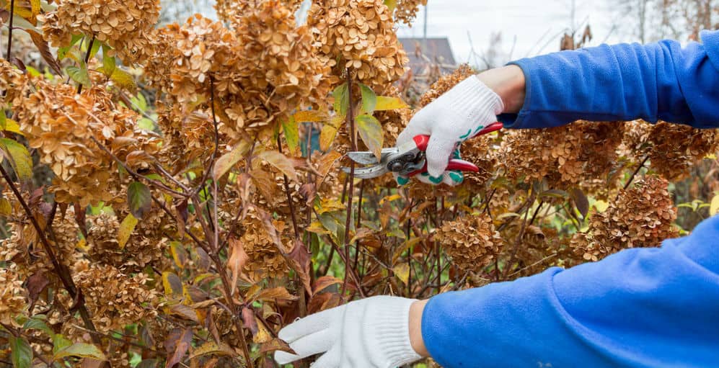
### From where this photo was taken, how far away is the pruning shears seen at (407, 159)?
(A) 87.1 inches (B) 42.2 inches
(B) 42.2 inches

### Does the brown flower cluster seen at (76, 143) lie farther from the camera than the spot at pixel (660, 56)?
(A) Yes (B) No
(B) No

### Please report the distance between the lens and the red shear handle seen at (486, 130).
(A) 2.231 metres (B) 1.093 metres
(B) 1.093 metres

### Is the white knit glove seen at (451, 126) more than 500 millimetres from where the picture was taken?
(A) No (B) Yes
(B) Yes

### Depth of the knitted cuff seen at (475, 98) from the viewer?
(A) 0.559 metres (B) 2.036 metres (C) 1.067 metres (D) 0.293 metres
(C) 1.067 metres

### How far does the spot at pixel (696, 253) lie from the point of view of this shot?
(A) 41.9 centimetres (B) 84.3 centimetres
(B) 84.3 centimetres

